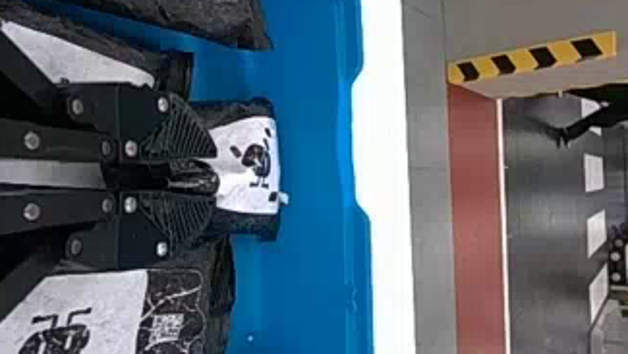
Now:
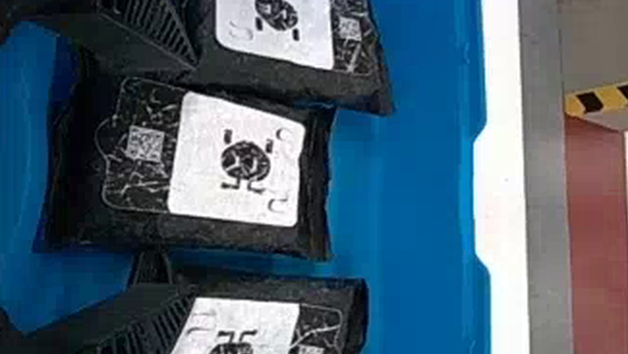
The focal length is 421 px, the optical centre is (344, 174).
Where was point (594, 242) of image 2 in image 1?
[472, 200]
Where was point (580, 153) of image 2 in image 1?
[460, 119]
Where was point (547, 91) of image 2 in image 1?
[431, 60]
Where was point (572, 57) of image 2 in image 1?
[453, 27]
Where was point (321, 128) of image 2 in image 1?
[180, 65]
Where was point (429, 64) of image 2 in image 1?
[304, 2]
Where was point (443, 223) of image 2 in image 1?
[322, 170]
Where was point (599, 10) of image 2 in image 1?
out of view
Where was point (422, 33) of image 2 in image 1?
out of view
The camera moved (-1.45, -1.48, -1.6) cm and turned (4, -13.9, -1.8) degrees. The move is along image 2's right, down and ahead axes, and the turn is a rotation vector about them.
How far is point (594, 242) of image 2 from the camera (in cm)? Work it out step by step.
In image 1: (472, 200)
Lens distortion: small
With the camera's turn undone = (472, 200) rotated by (-4, 13.9, 1.8) degrees = (595, 241)
Parallax in x = 595 - 594 = 1 px, too small to triangulate
Depth by eye ≈ 232.5 cm
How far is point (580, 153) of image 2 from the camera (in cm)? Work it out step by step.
In image 1: (460, 119)
Lens distortion: small
With the camera's turn undone = (460, 119) rotated by (-4, 13.9, 1.8) degrees = (580, 150)
Parallax in y = 150 - 153 = -3 px, too small to triangulate
Depth by eye ≈ 229.6 cm
